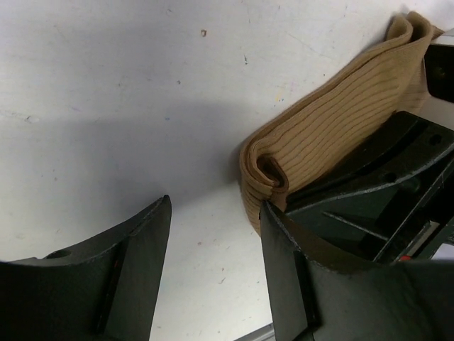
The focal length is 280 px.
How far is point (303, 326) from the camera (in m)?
0.071
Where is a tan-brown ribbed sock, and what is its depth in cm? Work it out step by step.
Position in the image: (295, 148)
Edge pixels: (243, 198), (428, 46)
Apparent size = sqrt((428 - 243)**2 + (198 - 46)**2) = 239 px
True size ~ 14.5 cm
Depth = focal length * true size / apparent size = 280 * 14.5 / 239 = 17.0 cm
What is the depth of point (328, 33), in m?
0.151
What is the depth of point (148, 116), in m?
0.123
